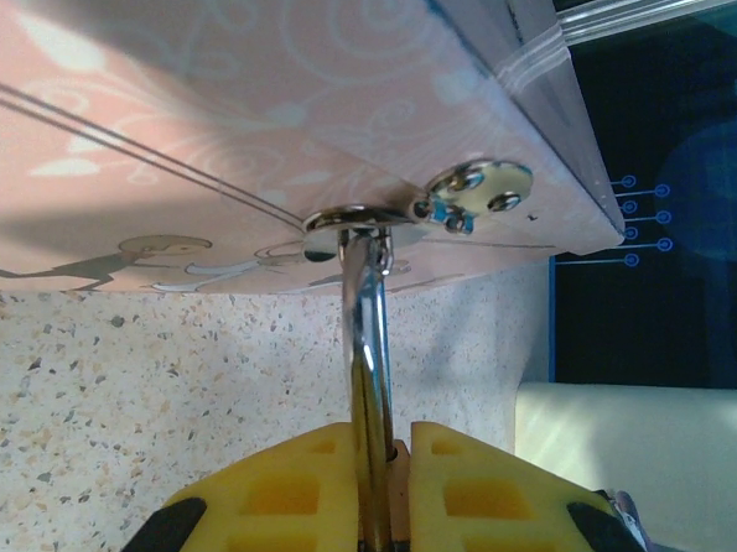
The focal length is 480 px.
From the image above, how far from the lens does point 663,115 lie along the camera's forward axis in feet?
2.086

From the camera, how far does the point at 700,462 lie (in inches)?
14.38

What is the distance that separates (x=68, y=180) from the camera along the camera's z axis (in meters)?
0.055

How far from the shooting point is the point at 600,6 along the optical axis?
675mm

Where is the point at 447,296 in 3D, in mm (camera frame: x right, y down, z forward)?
(55, 14, 331)

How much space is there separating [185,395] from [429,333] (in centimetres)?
17.9

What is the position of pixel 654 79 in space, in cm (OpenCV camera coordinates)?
(39.6, -27.1, 65.0)

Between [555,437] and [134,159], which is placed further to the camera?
[555,437]

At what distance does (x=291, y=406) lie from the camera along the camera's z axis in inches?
7.73

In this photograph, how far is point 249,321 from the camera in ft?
0.588

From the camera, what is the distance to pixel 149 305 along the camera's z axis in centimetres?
14.5

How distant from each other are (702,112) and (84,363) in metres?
0.739

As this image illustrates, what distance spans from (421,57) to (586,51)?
81.0cm

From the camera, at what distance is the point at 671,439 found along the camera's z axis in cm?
37.8

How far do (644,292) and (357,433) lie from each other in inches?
25.33

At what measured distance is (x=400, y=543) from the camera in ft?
0.223

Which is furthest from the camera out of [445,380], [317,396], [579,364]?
[579,364]

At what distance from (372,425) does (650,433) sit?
409 millimetres

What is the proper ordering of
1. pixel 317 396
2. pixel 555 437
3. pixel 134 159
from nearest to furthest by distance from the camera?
pixel 134 159
pixel 317 396
pixel 555 437

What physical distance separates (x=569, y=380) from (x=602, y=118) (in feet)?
1.231

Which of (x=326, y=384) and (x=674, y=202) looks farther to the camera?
(x=674, y=202)

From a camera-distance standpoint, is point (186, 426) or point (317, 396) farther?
point (317, 396)

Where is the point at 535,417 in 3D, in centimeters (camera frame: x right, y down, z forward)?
(15.4, 13.1, 44.1)
